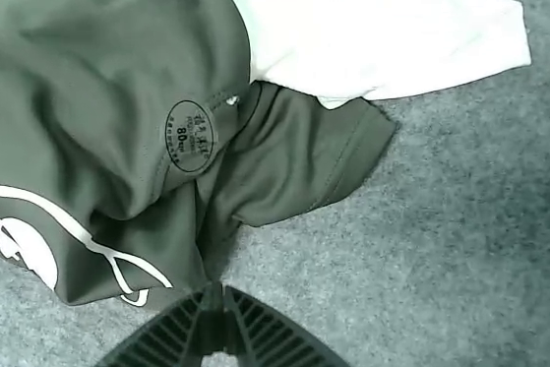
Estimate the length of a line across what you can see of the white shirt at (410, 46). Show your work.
Actual size: about 13.8 cm
Edges: (251, 46), (528, 46)
Apparent size = 528 - 251 = 277 px
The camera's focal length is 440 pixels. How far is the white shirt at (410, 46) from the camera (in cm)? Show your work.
Depth = focal length * actual size / apparent size = 440 * 13.8 / 277 = 21.9 cm
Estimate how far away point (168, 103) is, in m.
0.193
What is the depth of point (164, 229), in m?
0.212
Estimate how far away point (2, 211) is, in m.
0.192
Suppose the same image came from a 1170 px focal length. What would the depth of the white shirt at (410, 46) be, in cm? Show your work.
Depth = focal length * actual size / apparent size = 1170 * 13.8 / 277 = 58.3 cm
